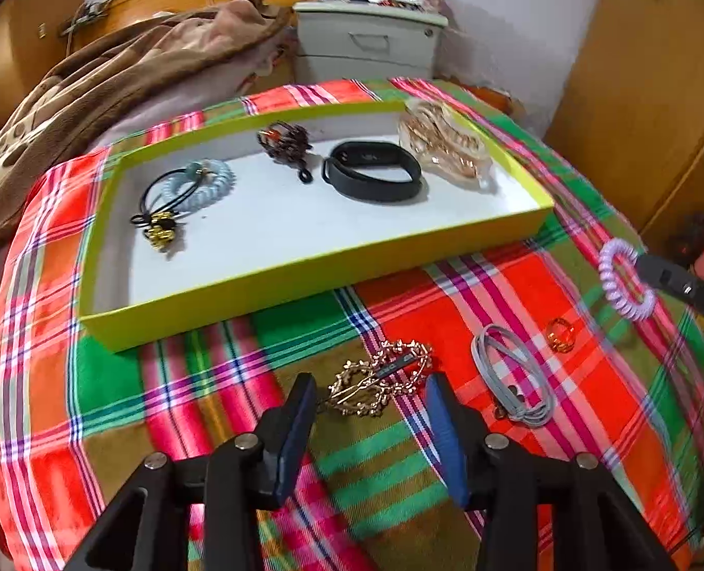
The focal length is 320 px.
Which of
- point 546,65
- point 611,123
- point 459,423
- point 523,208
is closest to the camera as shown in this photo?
point 459,423

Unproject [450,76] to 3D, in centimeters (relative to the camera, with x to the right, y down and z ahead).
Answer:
(34.0, -75.6, 91.0)

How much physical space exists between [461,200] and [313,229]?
10.8 centimetres

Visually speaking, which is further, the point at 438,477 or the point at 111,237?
the point at 111,237

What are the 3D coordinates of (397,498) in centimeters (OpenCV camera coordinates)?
(1.7, 8.5, 10.4)

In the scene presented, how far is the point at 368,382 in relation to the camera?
0.133m

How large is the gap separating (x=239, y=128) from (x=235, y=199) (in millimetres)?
66

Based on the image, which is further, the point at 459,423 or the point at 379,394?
the point at 379,394

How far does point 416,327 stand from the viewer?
0.150m

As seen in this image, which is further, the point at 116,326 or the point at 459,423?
the point at 116,326

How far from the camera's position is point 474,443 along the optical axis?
0.241 ft

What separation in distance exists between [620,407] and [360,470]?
6.26 inches

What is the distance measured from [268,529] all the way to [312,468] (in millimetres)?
33

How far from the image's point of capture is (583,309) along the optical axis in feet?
0.546

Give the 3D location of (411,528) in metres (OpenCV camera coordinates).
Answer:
(0.022, 0.097, 0.097)

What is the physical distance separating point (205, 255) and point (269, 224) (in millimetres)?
42

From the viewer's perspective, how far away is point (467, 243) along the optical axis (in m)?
0.168

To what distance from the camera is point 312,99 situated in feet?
0.936

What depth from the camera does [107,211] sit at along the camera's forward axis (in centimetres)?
15.4

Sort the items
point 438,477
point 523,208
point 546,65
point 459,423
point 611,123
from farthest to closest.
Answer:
point 546,65
point 611,123
point 523,208
point 438,477
point 459,423

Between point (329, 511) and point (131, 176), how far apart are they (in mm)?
254

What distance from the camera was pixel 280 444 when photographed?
0.076m

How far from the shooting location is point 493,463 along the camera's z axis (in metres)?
0.065
